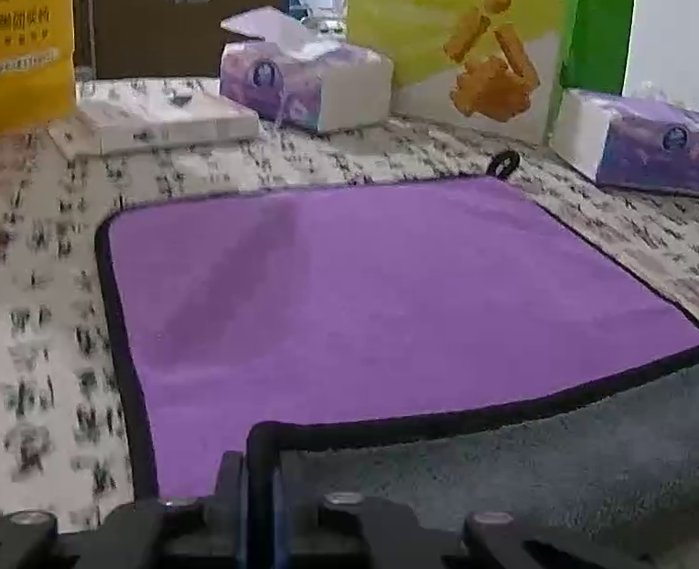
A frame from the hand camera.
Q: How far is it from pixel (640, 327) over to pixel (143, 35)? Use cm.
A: ~113.8 centimeters
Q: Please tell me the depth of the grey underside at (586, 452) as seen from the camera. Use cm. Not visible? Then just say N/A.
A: ~19.9 centimeters
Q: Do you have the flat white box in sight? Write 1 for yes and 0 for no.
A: 1
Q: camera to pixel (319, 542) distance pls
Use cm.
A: ~9.1 centimeters
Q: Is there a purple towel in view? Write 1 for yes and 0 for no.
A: 1
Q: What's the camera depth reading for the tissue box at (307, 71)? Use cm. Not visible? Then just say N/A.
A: ~55.4 centimeters
